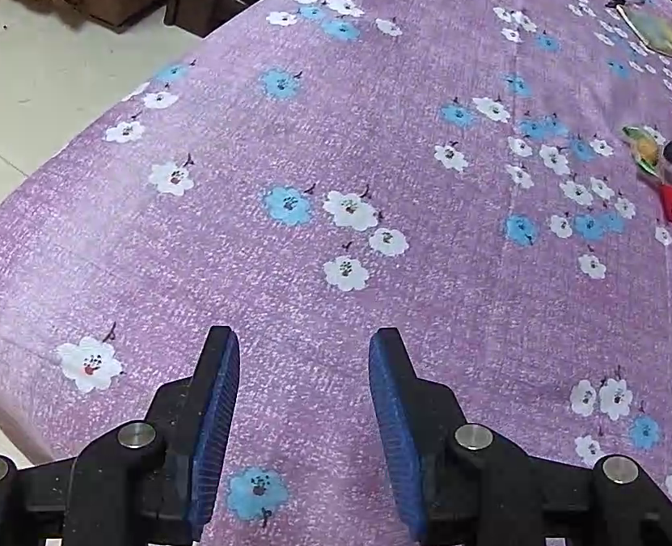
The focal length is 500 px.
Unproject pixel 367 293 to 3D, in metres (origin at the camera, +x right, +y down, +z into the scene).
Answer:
(0.014, 0.009, 0.222)

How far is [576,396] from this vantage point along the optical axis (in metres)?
0.227

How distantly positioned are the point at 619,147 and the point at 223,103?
0.303 meters

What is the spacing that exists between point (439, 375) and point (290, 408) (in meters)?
0.068

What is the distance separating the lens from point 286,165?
0.243m

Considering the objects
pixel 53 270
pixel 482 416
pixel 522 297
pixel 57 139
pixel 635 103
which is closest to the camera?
pixel 53 270

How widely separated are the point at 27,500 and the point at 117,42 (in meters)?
1.555

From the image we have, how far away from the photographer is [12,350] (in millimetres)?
170

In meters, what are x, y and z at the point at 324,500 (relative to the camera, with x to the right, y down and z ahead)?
(-0.003, 0.086, 0.173)

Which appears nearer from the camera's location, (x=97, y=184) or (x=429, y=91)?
(x=97, y=184)

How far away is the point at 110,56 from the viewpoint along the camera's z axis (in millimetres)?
1257

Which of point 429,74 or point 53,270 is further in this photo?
point 429,74

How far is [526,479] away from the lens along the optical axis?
0.073 meters

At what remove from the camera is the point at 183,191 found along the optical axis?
221mm

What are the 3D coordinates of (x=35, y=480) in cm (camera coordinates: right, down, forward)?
(-5.1, 3.9, 7.1)

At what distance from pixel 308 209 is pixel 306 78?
96 millimetres

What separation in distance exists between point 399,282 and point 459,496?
0.159 m

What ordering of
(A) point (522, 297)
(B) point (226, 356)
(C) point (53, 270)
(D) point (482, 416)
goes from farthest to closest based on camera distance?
(A) point (522, 297) → (D) point (482, 416) → (C) point (53, 270) → (B) point (226, 356)

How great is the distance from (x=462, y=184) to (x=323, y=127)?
8.5 centimetres

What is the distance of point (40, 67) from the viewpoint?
118.3 cm

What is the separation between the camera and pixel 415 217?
25.1 centimetres

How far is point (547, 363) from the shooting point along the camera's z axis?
0.231m

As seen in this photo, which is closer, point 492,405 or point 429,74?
point 492,405
